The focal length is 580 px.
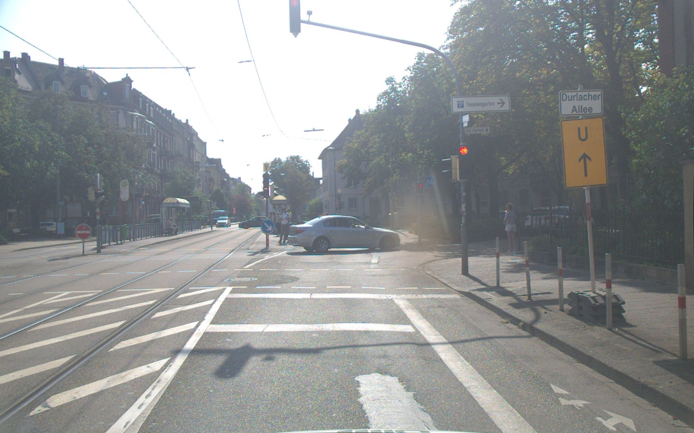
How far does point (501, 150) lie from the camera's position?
116 feet

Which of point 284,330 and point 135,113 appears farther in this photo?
point 135,113

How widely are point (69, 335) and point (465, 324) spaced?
17.5 feet

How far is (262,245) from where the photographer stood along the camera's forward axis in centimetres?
2920

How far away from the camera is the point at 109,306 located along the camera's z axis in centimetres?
1001

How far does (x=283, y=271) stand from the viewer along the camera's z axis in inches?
629

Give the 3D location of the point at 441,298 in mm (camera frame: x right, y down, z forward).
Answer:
(1648, 1524, 10868)

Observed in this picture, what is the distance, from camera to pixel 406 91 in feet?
115

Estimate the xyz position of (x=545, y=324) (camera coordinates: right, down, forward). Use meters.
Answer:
(2.58, 1.42, 7.83)

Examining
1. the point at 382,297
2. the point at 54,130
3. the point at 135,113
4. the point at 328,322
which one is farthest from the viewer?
the point at 135,113

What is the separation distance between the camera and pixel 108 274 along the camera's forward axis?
16355 millimetres

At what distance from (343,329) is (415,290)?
425 cm

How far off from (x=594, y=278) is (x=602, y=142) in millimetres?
5047

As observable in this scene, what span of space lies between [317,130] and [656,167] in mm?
39106

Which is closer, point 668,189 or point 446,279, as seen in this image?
point 668,189

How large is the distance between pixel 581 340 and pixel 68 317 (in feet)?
24.6

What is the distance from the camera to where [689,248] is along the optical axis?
9759 mm

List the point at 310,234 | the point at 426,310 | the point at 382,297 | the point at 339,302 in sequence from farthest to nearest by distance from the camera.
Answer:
the point at 310,234
the point at 382,297
the point at 339,302
the point at 426,310

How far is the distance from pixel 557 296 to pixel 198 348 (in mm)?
6152

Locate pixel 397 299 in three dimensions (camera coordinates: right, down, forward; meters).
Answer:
(0.83, 1.53, 10.75)

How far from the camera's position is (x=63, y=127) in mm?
50783

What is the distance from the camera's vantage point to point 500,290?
1117 centimetres

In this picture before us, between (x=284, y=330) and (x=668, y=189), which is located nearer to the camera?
(x=284, y=330)
